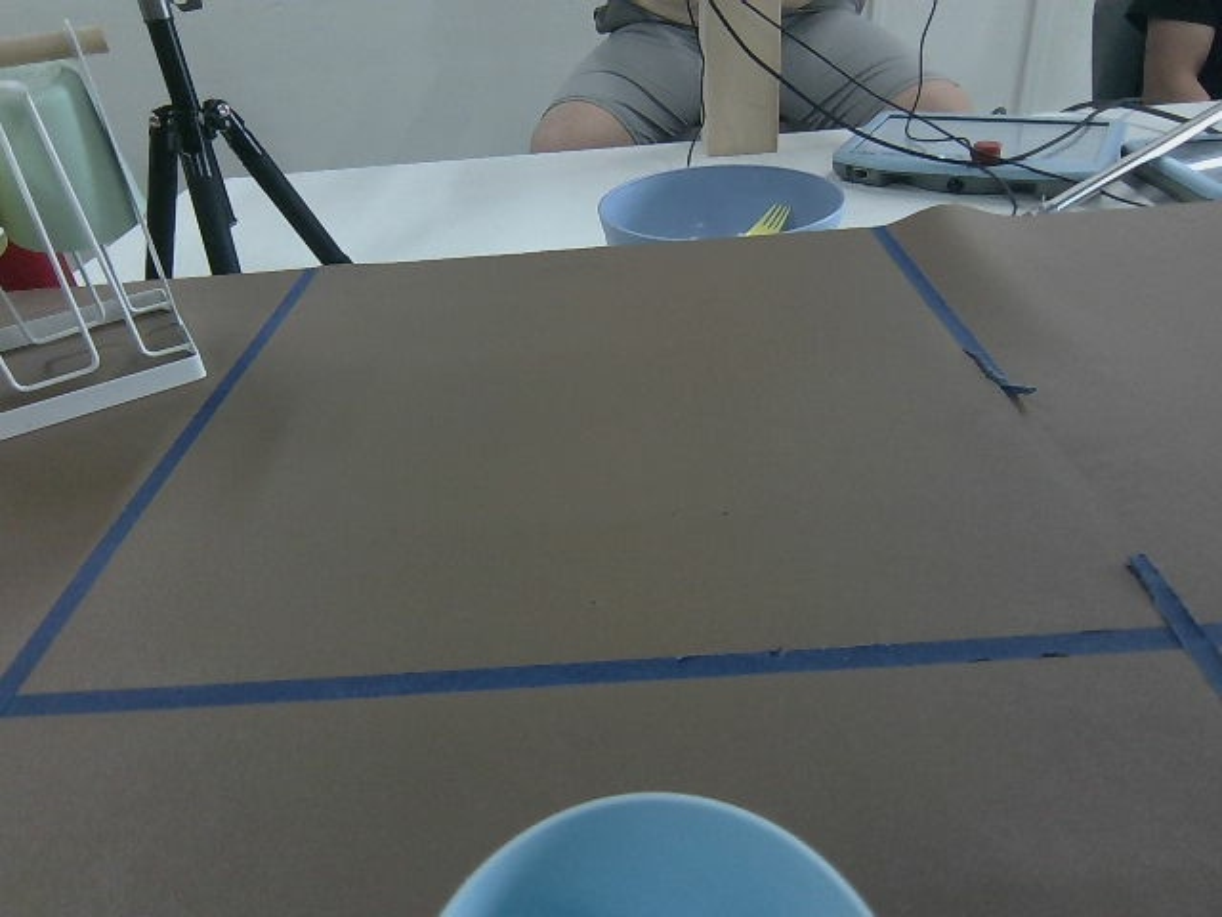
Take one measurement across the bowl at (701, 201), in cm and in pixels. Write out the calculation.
Actual size ≈ 19.6 cm
Edge pixels: (598, 210), (840, 192)
Apparent size = √((840 − 598)² + (210 − 192)²) = 243 px
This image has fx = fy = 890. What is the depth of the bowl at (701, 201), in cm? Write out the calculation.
Distance from the camera = focal length × actual size / apparent size = 890 × 19.6 / 243 = 71.8 cm
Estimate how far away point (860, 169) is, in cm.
100.8
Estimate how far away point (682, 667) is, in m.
0.295
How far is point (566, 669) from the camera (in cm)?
29.8
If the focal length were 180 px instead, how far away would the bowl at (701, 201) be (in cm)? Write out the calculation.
Distance from the camera = focal length × actual size / apparent size = 180 × 19.6 / 243 = 14.5 cm
